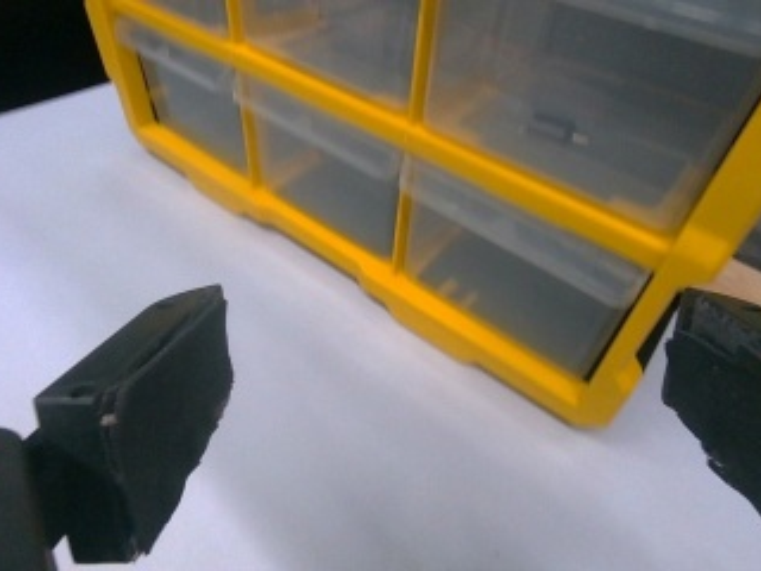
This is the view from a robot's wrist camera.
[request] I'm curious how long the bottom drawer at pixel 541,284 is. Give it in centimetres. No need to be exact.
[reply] roughly 11 cm
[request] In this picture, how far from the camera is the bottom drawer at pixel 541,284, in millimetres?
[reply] roughly 234 mm
